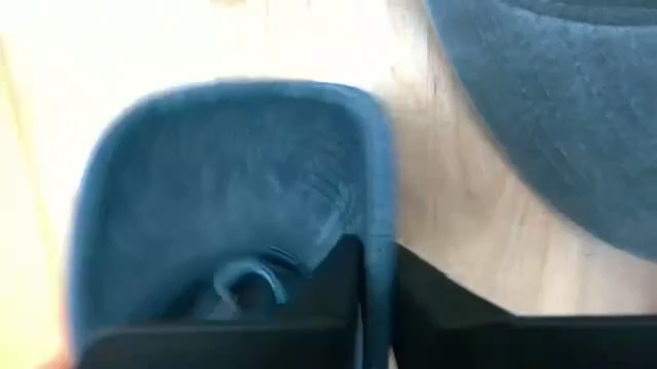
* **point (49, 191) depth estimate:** 7.4 inches
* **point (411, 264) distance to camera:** 3.2 inches
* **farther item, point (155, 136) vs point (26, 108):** point (26, 108)
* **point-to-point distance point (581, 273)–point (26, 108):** 11.2 inches
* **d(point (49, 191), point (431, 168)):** 8.2 inches
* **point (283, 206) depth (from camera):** 5.8 inches
